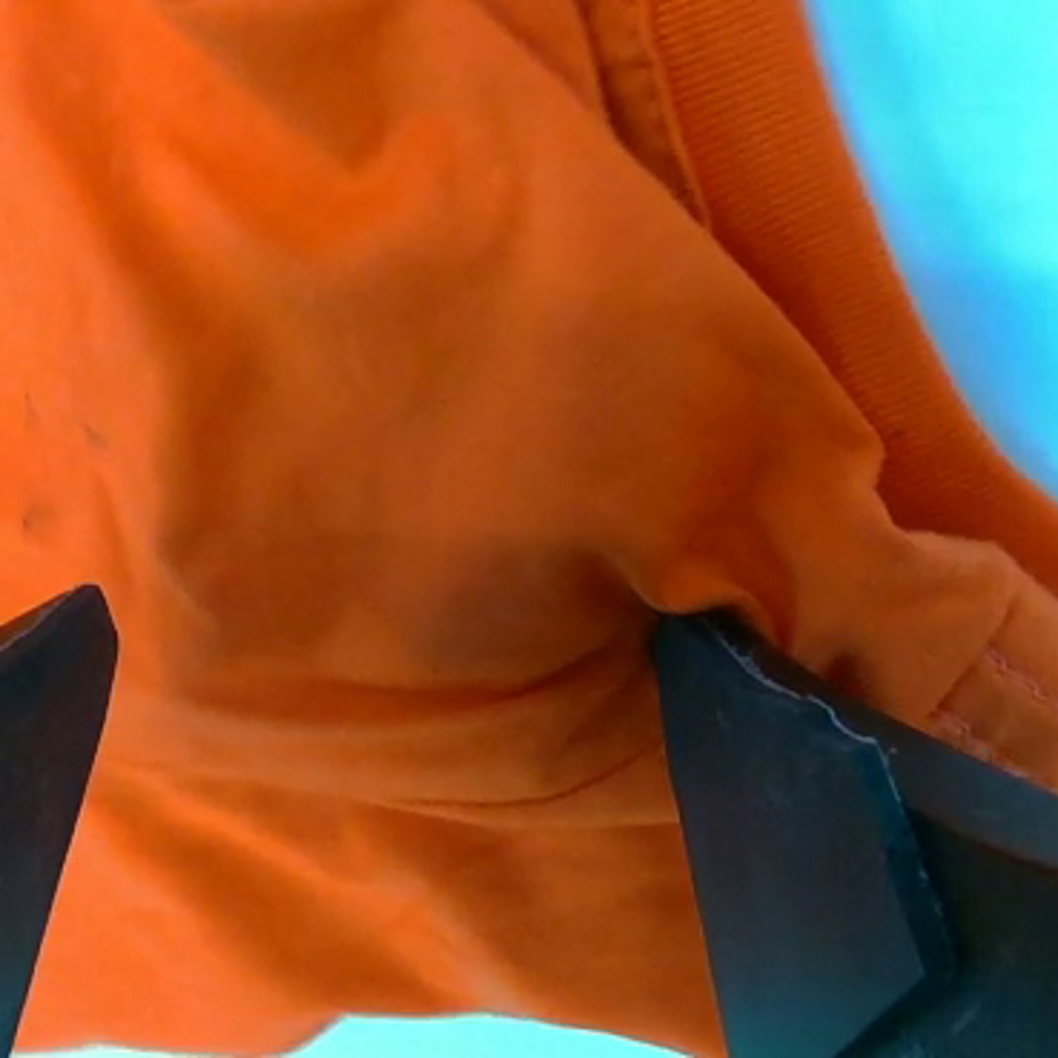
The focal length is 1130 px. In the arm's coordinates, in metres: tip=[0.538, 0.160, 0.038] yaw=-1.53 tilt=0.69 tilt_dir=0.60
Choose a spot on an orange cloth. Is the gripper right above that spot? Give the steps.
Orange cloth: pixel (299, 219)
Going straight down, the gripper lands at: (383, 621)
Offset right in the picture ≈ -0.012 m
Offset up in the picture ≈ 0.052 m
Picture right, in the arm's axes = (cos(yaw), sin(yaw)) = (cos(-1.53), sin(-1.53)) = (0.041, -0.999)
Picture up, in the arm's axes = (-sin(yaw), cos(yaw)) = (0.999, 0.041)
Move = offset right × picture right + offset up × picture up = -0.012 × (0.041, -0.999) + 0.052 × (0.999, 0.041) = (0.051, 0.014) m
New position = tip + move = (0.538, 0.160) + (0.051, 0.014) = (0.589, 0.174) m
Distance to move = √(0.051² + 0.014²) = 0.053 m
Lined up (within 0.02 m)? 0.053 ≥ 0.02, so no
